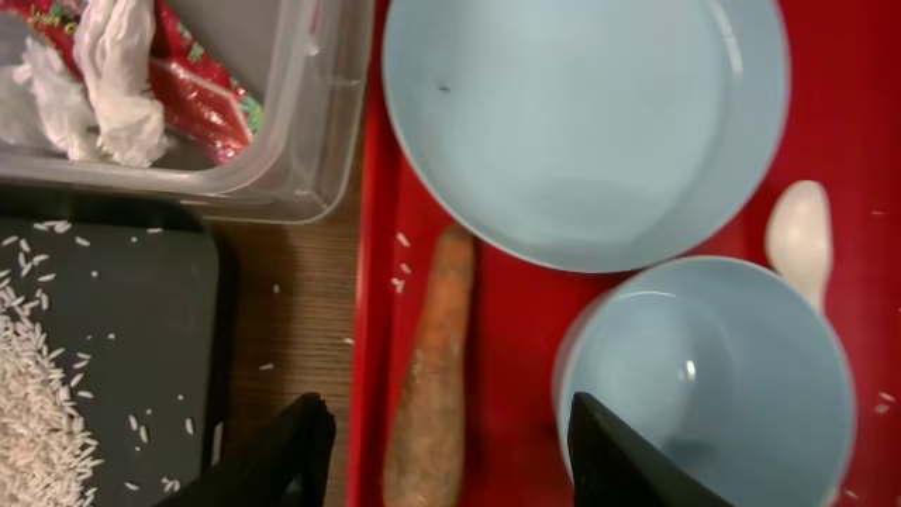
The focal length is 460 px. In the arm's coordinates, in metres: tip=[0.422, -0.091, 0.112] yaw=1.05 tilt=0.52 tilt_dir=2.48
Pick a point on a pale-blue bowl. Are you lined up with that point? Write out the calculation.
Pale-blue bowl: at (701, 349)
Where the gripper would land: (429, 350)
Offset right in the picture ≈ 0.133 m
Offset up in the picture ≈ -0.002 m
Picture right, in the arm's axes = (cos(yaw), sin(yaw)) = (cos(1.05), sin(1.05)) = (0.498, 0.867)
Picture up, in the arm's axes = (-sin(yaw), cos(yaw)) = (-0.867, 0.498)
Move = offset right × picture right + offset up × picture up = 0.133 × (0.498, 0.867) + (-0.002) × (-0.867, 0.498) = (0.068, 0.114) m
New position = tip + move = (0.422, -0.091) + (0.068, 0.114) = (0.490, 0.023) m
Distance to move = √(0.068² + 0.114²) = 0.133 m
Lined up (within 0.02 m)? 0.133 ≥ 0.02, so no
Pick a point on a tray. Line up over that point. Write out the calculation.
Tray: at (839, 149)
Where the gripper would land: (429, 350)
Offset right in the picture ≈ 0.212 m
Offset up in the picture ≈ 0.099 m
Picture right, in the arm's axes = (cos(yaw), sin(yaw)) = (cos(1.05), sin(1.05)) = (0.498, 0.867)
Picture up, in the arm's axes = (-sin(yaw), cos(yaw)) = (-0.867, 0.498)
Move = offset right × picture right + offset up × picture up = 0.212 × (0.498, 0.867) + 0.099 × (-0.867, 0.498) = (0.020, 0.233) m
New position = tip + move = (0.422, -0.091) + (0.020, 0.233) = (0.442, 0.142) m
Distance to move = √(0.020² + 0.233²) = 0.234 m
Lined up already (within 0.02 m)? 0.234 ≥ 0.02, so no
